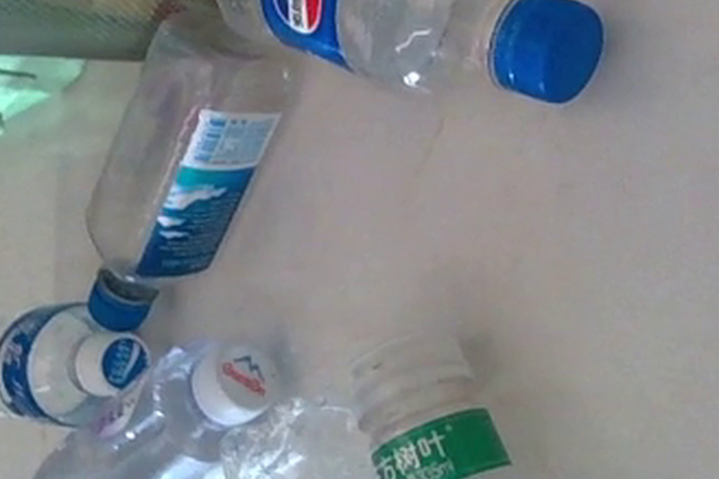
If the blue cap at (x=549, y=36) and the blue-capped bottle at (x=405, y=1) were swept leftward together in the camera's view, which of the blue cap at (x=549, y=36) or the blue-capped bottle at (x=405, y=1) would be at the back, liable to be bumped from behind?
the blue cap
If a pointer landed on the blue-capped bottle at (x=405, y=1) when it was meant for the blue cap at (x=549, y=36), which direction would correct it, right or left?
right
